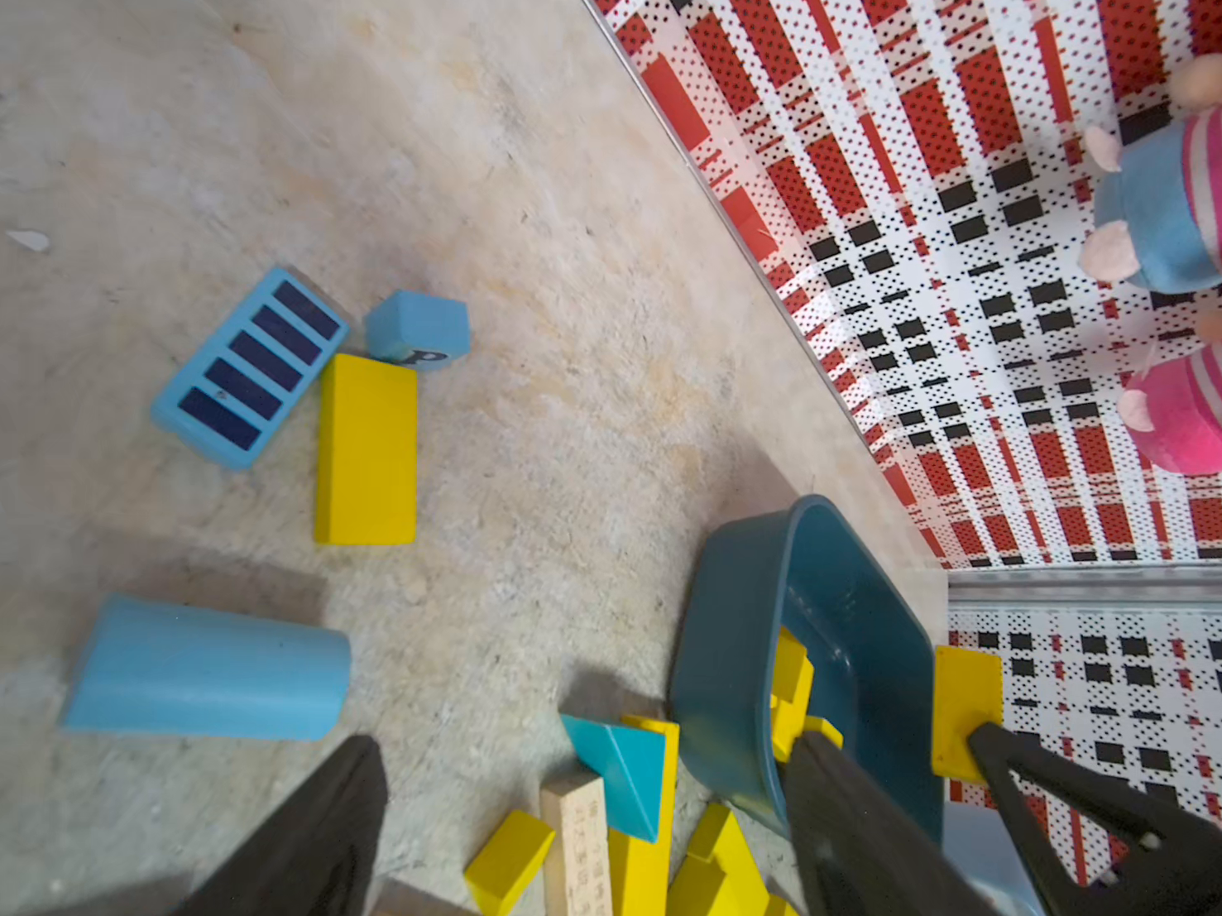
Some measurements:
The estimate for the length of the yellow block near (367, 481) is 2.4 inches.
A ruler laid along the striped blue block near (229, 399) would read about 2.4 inches.
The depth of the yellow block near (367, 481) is 7.5 inches.
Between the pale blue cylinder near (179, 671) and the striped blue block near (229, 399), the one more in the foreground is the pale blue cylinder.
